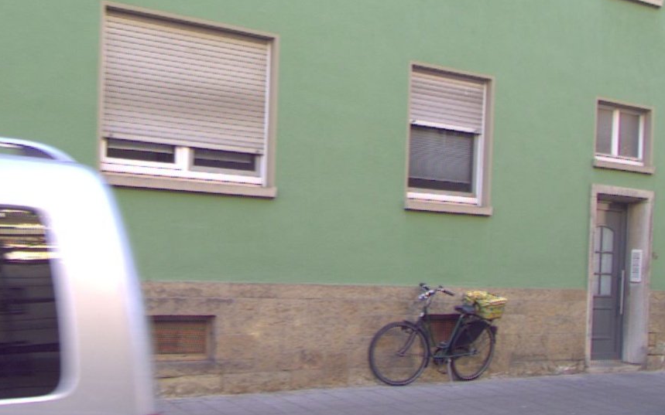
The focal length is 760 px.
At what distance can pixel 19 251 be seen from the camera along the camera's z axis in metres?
2.12

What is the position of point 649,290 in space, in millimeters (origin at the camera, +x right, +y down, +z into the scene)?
(4432, 1176, 11913)

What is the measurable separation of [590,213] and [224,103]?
6.00 metres

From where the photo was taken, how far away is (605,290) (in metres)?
11.8

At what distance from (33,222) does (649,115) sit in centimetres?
1122

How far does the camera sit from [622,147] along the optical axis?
12452mm

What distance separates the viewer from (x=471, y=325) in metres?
9.54

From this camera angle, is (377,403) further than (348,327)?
No

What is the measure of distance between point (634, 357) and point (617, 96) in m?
3.52

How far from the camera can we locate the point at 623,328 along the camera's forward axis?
11.8 meters

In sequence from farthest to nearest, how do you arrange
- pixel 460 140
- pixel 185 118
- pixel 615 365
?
1. pixel 615 365
2. pixel 460 140
3. pixel 185 118

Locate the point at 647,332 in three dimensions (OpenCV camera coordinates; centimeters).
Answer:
(442, 176, 1189)

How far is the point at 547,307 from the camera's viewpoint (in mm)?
10560

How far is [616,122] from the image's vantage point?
12.0m

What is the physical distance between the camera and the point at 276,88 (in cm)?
818

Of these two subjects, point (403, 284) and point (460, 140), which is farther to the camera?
point (460, 140)

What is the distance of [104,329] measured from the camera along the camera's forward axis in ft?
6.62

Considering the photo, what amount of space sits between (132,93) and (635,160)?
299 inches

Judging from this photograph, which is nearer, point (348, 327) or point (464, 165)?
point (348, 327)

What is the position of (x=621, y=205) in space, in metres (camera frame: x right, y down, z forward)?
(4.04, 0.01, 11.96)

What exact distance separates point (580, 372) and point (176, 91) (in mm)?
6408

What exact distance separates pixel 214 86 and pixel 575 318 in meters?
6.02

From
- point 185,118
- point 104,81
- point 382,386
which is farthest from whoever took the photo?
point 382,386
